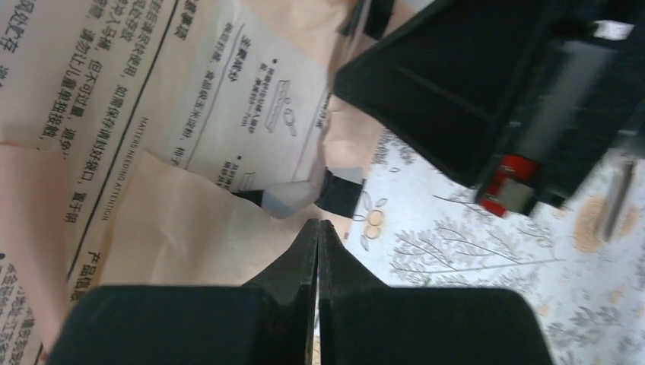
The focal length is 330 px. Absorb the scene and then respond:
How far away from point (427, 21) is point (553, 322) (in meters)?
0.26

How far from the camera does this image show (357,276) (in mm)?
85

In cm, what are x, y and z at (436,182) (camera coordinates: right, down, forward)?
(6.7, -0.2, 19.5)

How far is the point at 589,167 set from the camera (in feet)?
0.25

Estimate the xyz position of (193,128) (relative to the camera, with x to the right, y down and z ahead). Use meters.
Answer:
(-0.052, -0.023, 0.129)

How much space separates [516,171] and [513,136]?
1.0 centimetres

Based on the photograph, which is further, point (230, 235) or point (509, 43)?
point (230, 235)

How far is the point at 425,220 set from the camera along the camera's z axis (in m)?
0.20

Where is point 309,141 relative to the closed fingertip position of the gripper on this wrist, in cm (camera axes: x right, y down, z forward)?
(-0.5, -4.1, 1.0)

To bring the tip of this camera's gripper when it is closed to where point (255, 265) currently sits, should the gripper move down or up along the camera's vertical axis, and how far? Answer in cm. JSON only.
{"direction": "down", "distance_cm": 1.9}

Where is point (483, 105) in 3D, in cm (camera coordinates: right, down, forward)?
(4.8, -2.4, 9.8)

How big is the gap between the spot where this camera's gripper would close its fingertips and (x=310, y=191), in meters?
0.02

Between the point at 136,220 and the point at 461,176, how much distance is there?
0.11 meters

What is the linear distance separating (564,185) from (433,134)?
4.4 centimetres

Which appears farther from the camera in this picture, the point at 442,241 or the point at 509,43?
the point at 442,241

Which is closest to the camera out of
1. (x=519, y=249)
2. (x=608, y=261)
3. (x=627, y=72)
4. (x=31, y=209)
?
(x=627, y=72)

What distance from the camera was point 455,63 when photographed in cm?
10.3

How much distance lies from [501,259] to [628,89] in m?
0.18

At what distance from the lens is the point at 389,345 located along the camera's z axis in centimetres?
3.0

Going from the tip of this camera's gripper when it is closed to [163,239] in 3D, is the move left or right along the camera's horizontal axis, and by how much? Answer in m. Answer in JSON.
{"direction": "left", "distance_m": 0.059}

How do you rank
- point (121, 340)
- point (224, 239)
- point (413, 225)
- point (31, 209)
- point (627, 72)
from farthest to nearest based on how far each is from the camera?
1. point (413, 225)
2. point (224, 239)
3. point (31, 209)
4. point (627, 72)
5. point (121, 340)

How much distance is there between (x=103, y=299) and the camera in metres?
0.03

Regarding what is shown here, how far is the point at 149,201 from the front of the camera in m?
0.12

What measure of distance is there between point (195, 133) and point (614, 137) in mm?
129

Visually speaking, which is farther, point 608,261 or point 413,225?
point 608,261

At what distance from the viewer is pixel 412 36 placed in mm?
112

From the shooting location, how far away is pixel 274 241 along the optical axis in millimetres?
157
